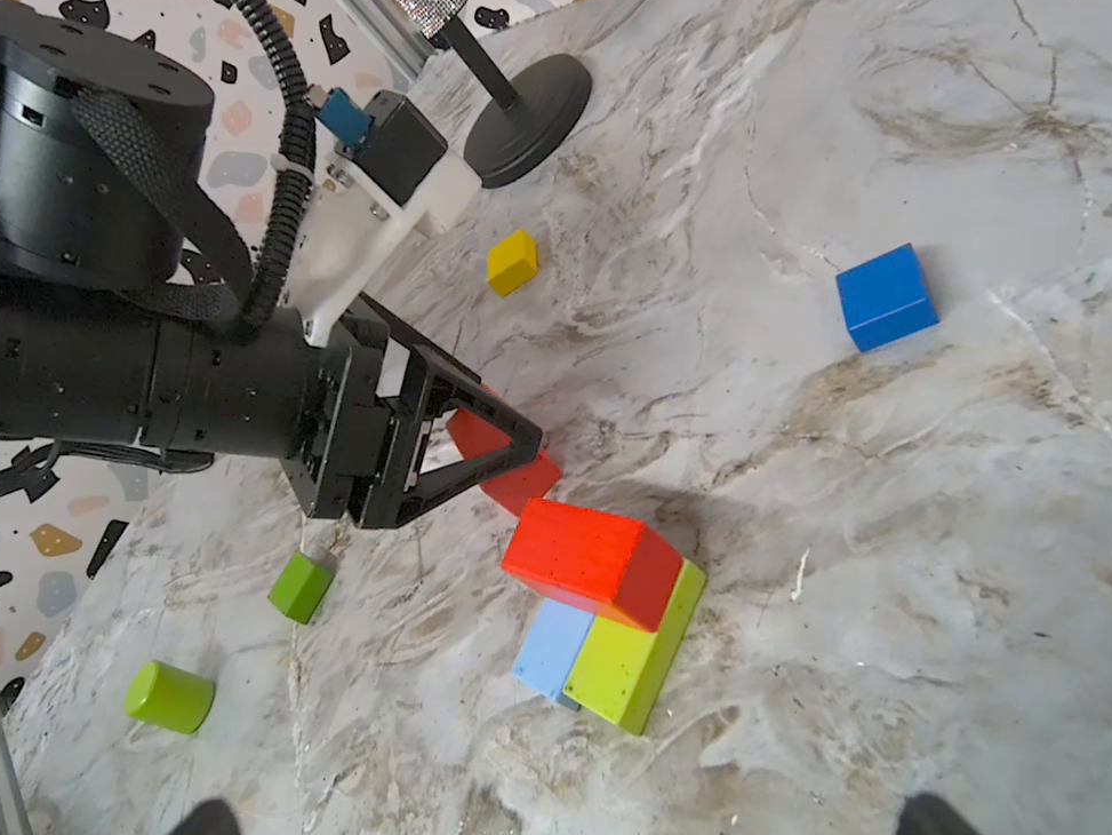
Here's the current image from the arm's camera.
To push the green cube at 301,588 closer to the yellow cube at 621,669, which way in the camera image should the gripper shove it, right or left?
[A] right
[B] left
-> A
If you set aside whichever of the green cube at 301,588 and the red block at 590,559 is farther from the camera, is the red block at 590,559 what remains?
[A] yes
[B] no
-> A
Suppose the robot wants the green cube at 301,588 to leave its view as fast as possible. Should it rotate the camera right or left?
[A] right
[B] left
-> A
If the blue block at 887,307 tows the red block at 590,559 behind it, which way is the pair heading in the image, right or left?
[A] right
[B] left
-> A
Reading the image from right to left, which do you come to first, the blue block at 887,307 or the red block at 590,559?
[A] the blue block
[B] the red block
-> A
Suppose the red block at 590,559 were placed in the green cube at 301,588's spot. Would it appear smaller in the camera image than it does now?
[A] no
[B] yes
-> B
